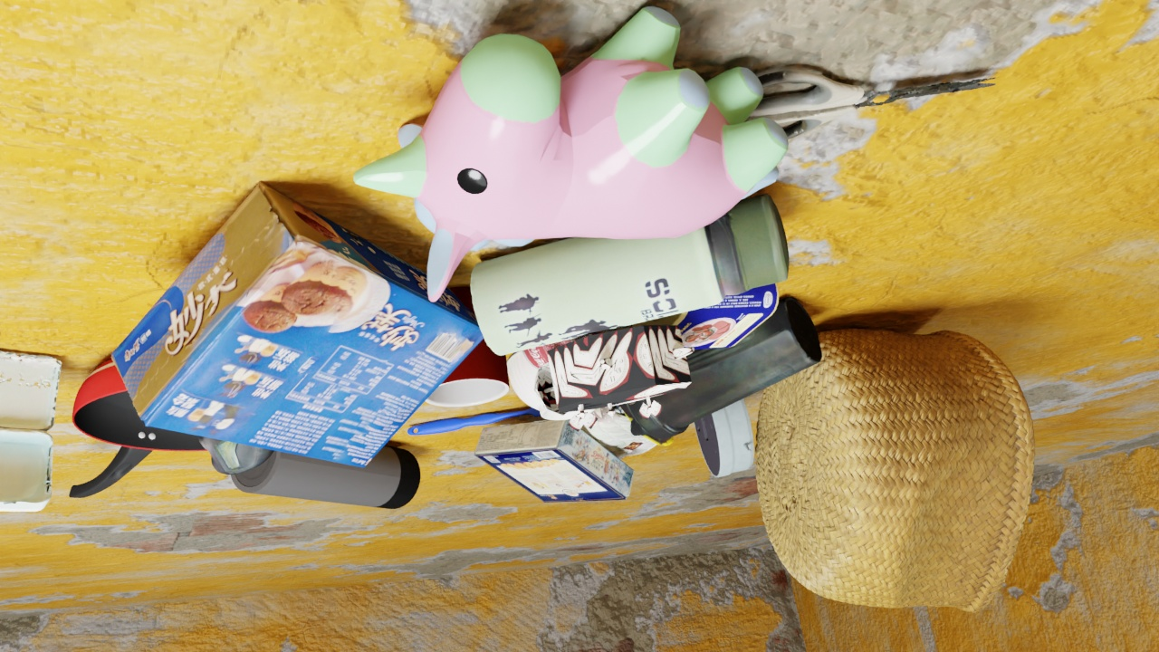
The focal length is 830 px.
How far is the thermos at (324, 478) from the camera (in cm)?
102.9
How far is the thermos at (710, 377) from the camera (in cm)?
86.5
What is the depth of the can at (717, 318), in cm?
73.2
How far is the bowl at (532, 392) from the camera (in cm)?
87.7
